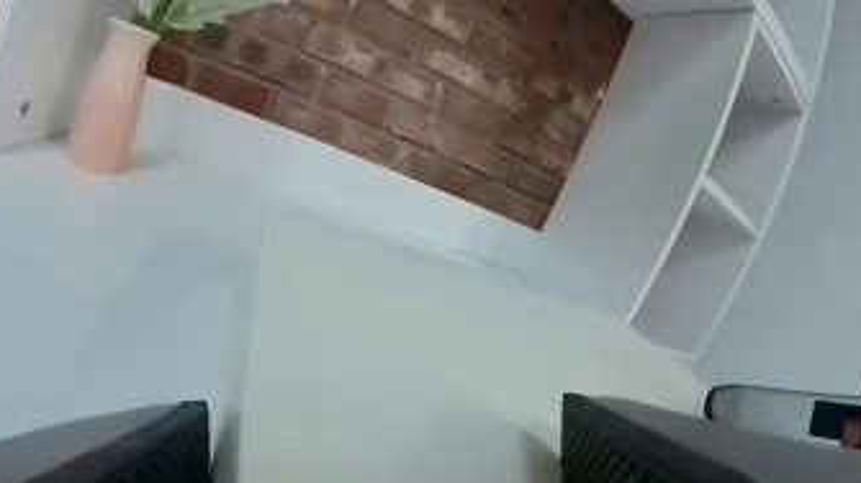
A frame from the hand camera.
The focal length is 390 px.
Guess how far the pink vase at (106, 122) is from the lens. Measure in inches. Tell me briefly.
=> Depth: 11.3 in.
